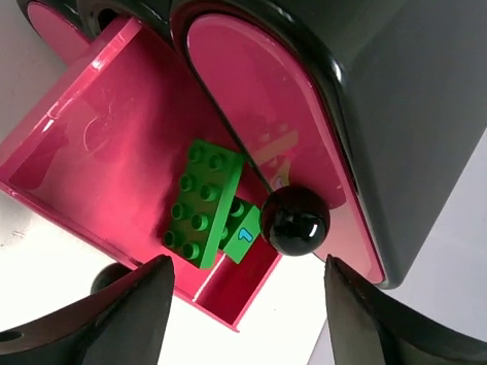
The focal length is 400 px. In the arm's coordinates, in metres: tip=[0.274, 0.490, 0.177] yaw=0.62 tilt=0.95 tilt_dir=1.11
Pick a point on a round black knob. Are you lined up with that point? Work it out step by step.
Round black knob: pixel (296, 218)
Where the gripper would land if it went straight down: (121, 201)
Offset right in the image ≈ 0.029 m
Offset up in the image ≈ 0.008 m (measured in the arm's xy plane; from this camera angle, the point appears below the landing spot)
Image right, in the arm's axes = (cos(yaw), sin(yaw)) = (cos(0.62), sin(0.62)) = (0.814, 0.581)
Image up, in the arm's axes = (-sin(yaw), cos(yaw)) = (-0.581, 0.814)
Move = offset right × image right + offset up × image up = 0.029 × (0.814, 0.581) + 0.008 × (-0.581, 0.814) = (0.019, 0.023) m
Target = tip + move = (0.274, 0.490) + (0.019, 0.023) = (0.293, 0.513) m
Length of the move = √(0.019² + 0.023²) = 0.030 m
Lined up (within 0.02 m)? 0.030 ≥ 0.02, so no
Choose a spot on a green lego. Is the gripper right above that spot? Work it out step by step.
Green lego: pixel (210, 178)
Where the gripper would land if it went straight down: (121, 201)
Offset right in the image ≈ 0.038 m
Offset up in the image ≈ 0.006 m
Image right, in the arm's axes = (cos(yaw), sin(yaw)) = (cos(0.62), sin(0.62)) = (0.814, 0.581)
Image up, in the arm's axes = (-sin(yaw), cos(yaw)) = (-0.581, 0.814)
Move = offset right × image right + offset up × image up = 0.038 × (0.814, 0.581) + 0.006 × (-0.581, 0.814) = (0.027, 0.027) m
Target = tip + move = (0.274, 0.490) + (0.027, 0.027) = (0.301, 0.517) m
Length of the move = √(0.027² + 0.027²) = 0.038 m
Lined up (within 0.02 m)? 0.038 ≥ 0.02, so no
